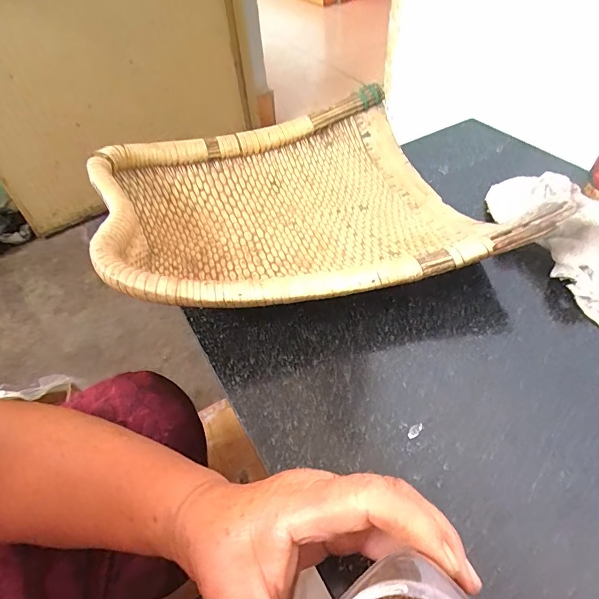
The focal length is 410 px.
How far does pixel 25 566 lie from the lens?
0.33 m

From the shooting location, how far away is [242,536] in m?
0.21

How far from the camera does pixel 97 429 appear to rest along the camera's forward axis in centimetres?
30.3

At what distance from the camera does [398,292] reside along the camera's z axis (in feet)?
1.38

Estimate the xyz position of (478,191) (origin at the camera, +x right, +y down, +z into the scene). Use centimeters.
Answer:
(22.8, -13.7, 52.3)

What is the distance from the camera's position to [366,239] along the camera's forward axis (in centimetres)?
46.9

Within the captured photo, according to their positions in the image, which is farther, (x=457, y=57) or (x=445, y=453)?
(x=457, y=57)

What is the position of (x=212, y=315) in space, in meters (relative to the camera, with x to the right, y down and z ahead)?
(-0.089, 0.016, 0.421)

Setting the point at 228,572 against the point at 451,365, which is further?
the point at 451,365

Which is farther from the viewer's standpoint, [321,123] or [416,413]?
[321,123]

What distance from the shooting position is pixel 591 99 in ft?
2.97

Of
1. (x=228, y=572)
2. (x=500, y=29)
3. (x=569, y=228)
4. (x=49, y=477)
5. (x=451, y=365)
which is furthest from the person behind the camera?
(x=500, y=29)

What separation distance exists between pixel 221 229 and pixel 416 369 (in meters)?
0.28

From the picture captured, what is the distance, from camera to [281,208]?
534mm

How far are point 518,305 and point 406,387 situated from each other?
145mm

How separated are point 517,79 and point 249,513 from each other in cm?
102.4

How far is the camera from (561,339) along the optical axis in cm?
36.3

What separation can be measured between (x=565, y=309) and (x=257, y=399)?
0.983 feet

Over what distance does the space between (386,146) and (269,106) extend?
5.086ft

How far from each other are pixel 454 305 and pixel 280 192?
282 mm

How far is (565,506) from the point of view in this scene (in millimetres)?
272

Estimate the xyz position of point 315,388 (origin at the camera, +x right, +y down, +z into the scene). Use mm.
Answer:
(14, 76, 353)

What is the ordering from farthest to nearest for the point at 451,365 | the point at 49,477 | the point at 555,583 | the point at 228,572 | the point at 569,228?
the point at 569,228 > the point at 451,365 > the point at 49,477 > the point at 555,583 > the point at 228,572
